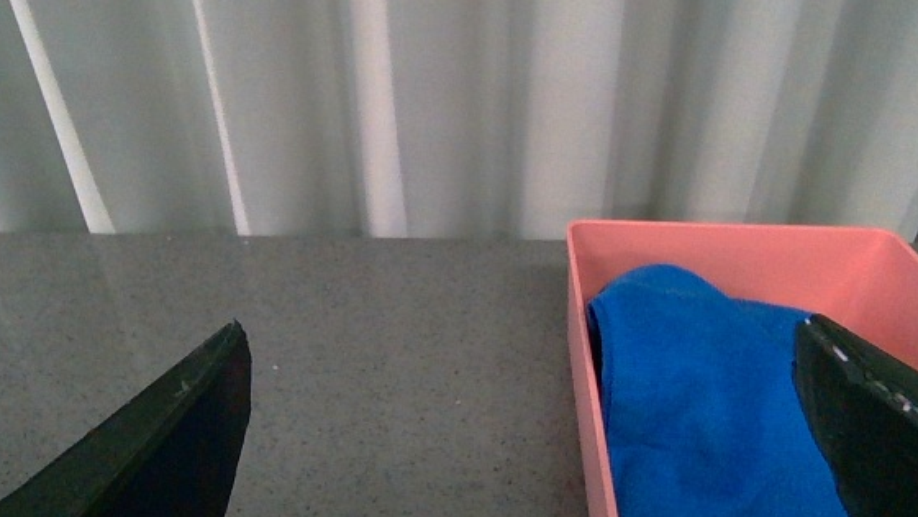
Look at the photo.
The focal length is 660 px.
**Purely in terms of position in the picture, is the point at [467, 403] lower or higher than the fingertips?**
The point at [467, 403] is lower in the picture.

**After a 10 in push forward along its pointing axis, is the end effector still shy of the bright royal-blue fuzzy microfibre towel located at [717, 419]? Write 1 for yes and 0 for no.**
0

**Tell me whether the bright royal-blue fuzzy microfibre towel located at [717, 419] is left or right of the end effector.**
Going by the photo, right.

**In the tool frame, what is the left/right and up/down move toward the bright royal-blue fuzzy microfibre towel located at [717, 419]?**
Shift 5.4 in right and 8.7 in down.

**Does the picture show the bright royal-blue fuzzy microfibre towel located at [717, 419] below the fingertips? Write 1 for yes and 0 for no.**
1.

